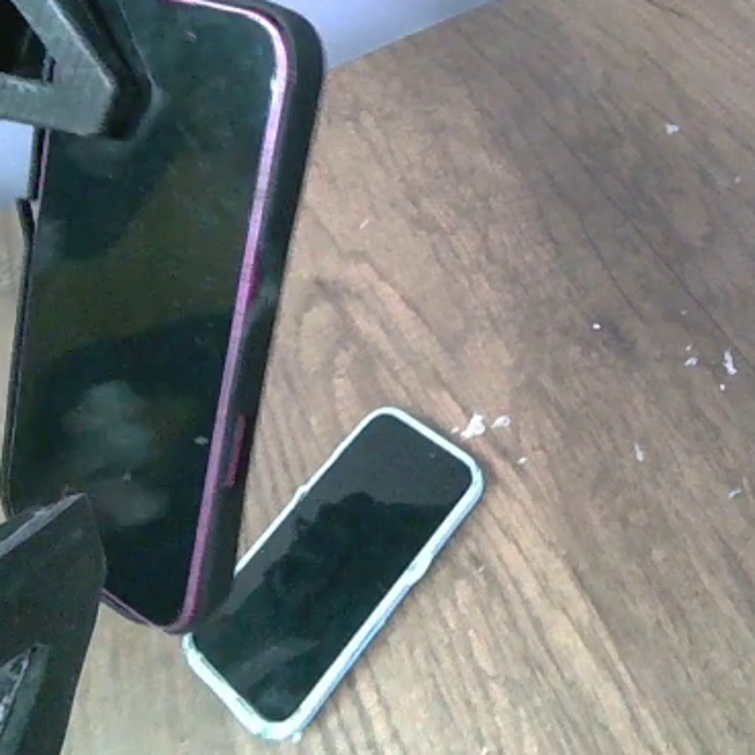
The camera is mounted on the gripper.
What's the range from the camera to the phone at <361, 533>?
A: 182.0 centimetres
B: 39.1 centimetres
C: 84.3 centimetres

B: 39.1 centimetres

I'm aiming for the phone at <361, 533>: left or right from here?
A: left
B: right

A: left

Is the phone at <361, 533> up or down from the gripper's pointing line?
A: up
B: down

B: down

